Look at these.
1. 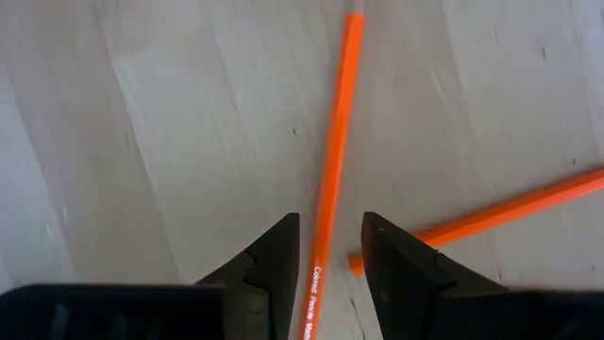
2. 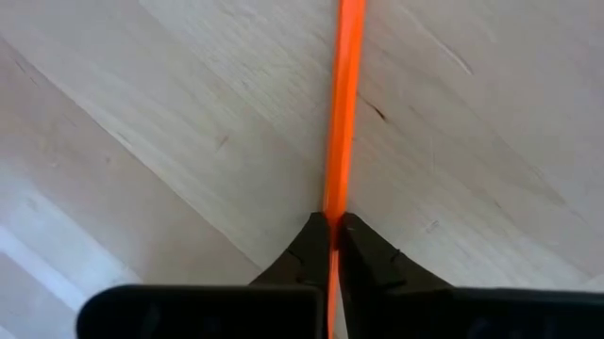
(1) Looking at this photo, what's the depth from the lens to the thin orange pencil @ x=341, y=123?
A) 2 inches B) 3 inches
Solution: B) 3 inches
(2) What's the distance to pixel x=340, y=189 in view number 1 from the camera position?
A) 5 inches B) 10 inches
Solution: A) 5 inches
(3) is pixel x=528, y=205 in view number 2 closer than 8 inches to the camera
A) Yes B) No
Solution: A) Yes
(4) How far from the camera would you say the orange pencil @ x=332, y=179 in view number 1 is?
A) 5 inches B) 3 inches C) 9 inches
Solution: A) 5 inches
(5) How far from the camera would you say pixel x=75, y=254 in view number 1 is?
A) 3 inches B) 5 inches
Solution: B) 5 inches
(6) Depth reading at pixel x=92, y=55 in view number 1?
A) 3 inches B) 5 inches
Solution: B) 5 inches
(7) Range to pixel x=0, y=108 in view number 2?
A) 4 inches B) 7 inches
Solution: A) 4 inches
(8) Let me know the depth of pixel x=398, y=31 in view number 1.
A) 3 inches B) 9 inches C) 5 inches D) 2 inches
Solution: C) 5 inches
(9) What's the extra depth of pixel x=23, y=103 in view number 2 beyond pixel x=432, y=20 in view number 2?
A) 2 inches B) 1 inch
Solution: B) 1 inch
